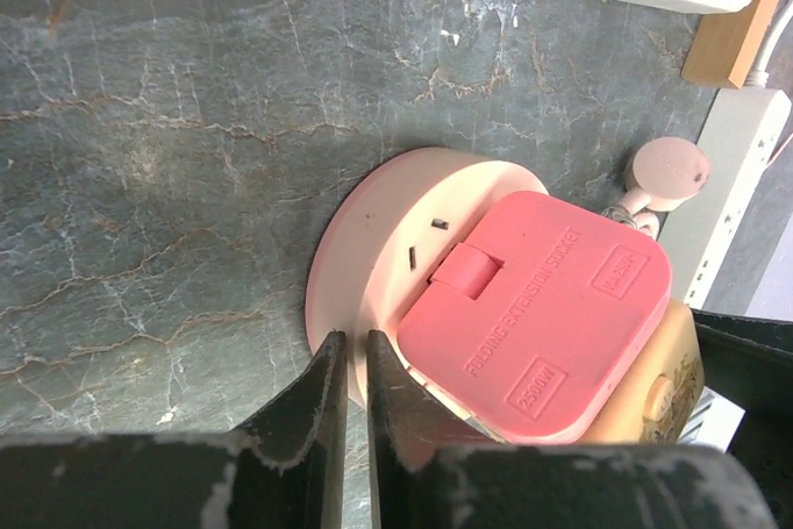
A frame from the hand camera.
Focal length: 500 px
**The white power strip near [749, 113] would end up on which side, left or right, if the picture were turned through 360°?**
right

**Coming at the white power strip from the side opposite the gripper: is that from the right or left in the image?**
right

**In a y-up frame laid over the photo, is the y component of the offset vector from the pink folding extension socket toward the white power strip positive or negative?**
positive

**If this photo were flipped horizontally, would the pink folding extension socket appear on the left or right side of the gripper?**
left

**Suppose the right side of the image were blacked out. Would the pink folding extension socket be hidden?**
yes

**If a sonar at the camera pinged, whose echo would come back first, the pink folding extension socket or the white power strip?**
the pink folding extension socket

